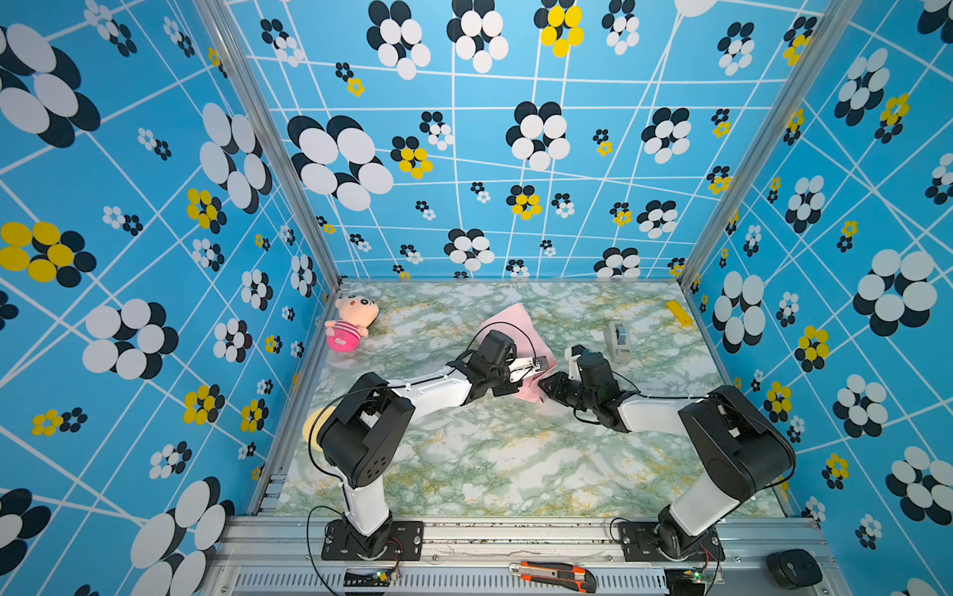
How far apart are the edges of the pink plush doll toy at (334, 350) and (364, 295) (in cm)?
17.6
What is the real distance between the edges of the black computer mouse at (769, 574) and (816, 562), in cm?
9.6
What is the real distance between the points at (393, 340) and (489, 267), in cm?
40.3
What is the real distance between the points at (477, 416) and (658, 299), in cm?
69.7
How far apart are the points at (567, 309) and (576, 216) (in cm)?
28.4
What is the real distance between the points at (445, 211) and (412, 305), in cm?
31.3
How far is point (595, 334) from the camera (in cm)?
109.6
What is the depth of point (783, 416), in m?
0.85
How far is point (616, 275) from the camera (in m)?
1.26
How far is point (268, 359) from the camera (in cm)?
90.5
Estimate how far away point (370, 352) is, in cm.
105.5
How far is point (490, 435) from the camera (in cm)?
90.0
